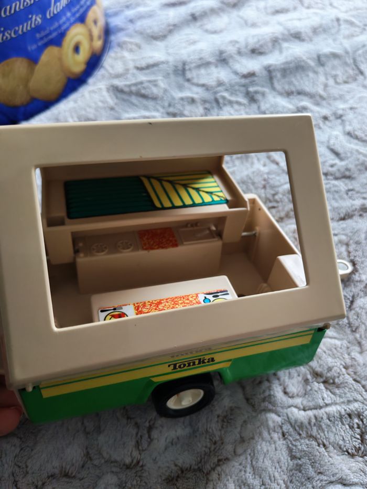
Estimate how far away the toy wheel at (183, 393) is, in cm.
29.0
